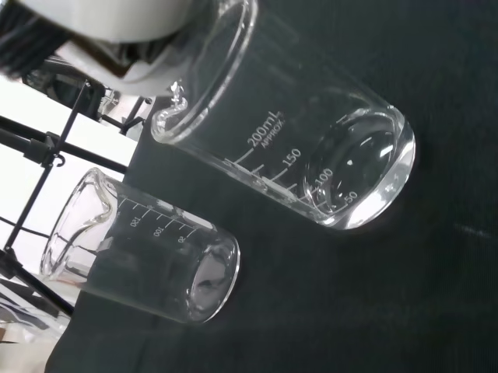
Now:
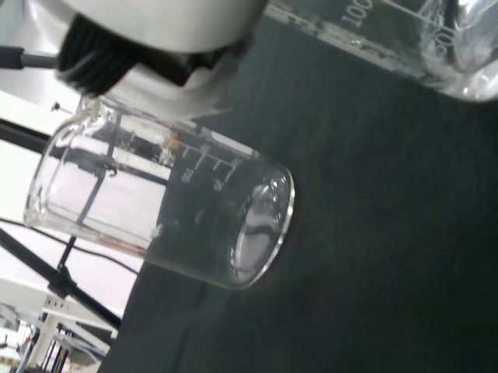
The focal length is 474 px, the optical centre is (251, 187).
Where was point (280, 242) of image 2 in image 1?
[228, 294]
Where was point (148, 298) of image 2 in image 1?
[103, 299]
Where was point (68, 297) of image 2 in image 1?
[14, 278]
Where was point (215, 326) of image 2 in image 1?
[172, 347]
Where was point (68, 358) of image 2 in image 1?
out of view
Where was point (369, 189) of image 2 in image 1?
[294, 279]
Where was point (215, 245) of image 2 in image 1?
[177, 289]
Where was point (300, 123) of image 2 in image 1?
[248, 193]
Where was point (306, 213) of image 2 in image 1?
[249, 277]
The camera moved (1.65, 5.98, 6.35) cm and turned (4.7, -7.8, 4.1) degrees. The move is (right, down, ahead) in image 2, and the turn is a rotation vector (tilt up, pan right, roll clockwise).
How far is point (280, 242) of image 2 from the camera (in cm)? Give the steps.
Match in image 1: (228, 294)
Lens distortion: small
Corrected for the turn = (228, 294) rotated by (-4.7, 7.8, -4.1) degrees = (302, 335)
Parallax in y = 335 - 242 = 93 px
Pixels from centre = 335 - 187 = 148 px
Depth = (focal length * move down - pixels from centre * move ahead) / parallax = (474 * 5.98 - 148 * 6.35) / 93 = (2834.52 - 939.8) / 93 = 1894.72 / 93 = 20.4 cm
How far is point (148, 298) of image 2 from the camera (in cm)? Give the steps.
Match in image 1: (103, 299)
Lens distortion: small
Corrected for the turn = (103, 299) rotated by (-4.7, 7.8, -4.1) degrees = (178, 345)
Parallax in y = 345 - 298 = 47 px
Pixels from centre = 345 - 187 = 158 px
Depth = (focal length * move down - pixels from centre * move ahead) / parallax = (474 * 5.98 - 158 * 6.35) / 47 = (2834.52 - 1003.3) / 47 = 1831.22 / 47 = 39.0 cm
